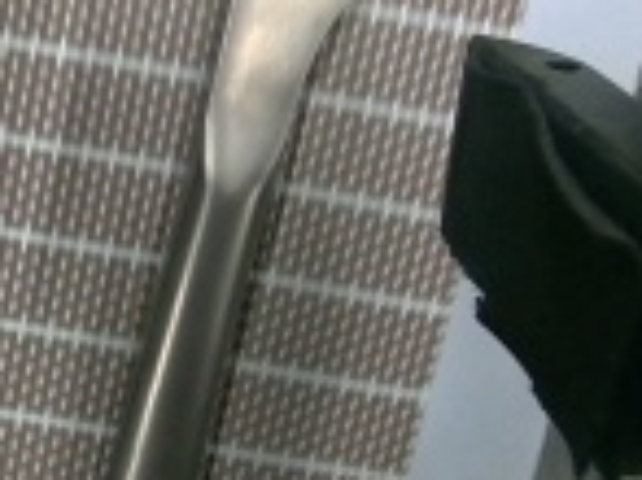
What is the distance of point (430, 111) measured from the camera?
135 mm

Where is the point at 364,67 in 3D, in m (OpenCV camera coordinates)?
(0.006, -0.024, 0.132)

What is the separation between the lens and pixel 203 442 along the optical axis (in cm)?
14.0

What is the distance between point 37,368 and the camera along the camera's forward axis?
135mm

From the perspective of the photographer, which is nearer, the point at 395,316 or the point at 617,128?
the point at 617,128

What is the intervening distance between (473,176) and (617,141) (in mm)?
19

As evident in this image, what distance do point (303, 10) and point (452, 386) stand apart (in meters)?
0.06

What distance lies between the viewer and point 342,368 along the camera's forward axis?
5.64 inches

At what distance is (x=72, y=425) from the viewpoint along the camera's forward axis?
5.45 inches

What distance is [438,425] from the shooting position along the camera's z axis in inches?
5.83

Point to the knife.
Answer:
(264, 58)

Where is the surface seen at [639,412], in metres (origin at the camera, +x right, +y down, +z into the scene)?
(0.025, 0.014, 0.085)

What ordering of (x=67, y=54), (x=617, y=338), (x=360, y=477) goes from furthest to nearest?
1. (x=360, y=477)
2. (x=67, y=54)
3. (x=617, y=338)

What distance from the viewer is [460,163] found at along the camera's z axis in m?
0.10

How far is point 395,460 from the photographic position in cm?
14.8

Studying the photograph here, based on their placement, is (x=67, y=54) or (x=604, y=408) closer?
(x=604, y=408)

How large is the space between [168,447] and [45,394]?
0.063 feet

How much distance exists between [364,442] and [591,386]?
65mm
